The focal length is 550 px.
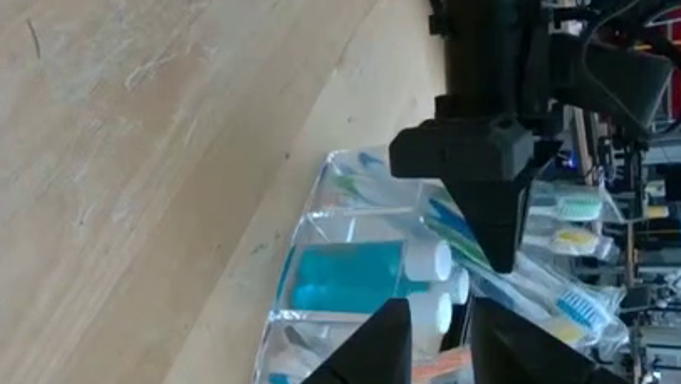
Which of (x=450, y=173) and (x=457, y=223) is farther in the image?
(x=457, y=223)

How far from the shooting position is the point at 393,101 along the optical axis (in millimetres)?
472

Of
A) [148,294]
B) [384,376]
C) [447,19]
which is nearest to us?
[384,376]

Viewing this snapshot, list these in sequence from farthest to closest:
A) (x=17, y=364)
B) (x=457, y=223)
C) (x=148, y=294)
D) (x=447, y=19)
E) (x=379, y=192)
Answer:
1. (x=379, y=192)
2. (x=457, y=223)
3. (x=447, y=19)
4. (x=148, y=294)
5. (x=17, y=364)

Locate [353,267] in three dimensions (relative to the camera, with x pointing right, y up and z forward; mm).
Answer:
(8, -43, 308)

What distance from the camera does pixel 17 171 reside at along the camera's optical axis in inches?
7.94

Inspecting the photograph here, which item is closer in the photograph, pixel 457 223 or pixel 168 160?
pixel 168 160

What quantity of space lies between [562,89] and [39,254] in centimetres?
24.3

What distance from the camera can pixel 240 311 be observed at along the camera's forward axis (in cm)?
29.6

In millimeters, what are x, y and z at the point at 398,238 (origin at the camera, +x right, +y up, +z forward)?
(34, -28, 313)

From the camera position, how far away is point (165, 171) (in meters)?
0.258

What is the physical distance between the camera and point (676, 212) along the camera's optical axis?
3.970 m

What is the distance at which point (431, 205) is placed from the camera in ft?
1.049

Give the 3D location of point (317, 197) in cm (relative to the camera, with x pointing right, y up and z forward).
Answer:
(-1.4, -0.4, 36.5)

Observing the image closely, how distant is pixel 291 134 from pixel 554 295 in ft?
0.608

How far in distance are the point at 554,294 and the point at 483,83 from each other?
12.8 cm

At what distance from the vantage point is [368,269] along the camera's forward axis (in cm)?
30.3

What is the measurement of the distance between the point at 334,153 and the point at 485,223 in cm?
13.3

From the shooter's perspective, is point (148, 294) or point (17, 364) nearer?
point (17, 364)

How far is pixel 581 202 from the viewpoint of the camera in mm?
309

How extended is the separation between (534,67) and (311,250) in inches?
6.52

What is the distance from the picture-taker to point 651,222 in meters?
4.054
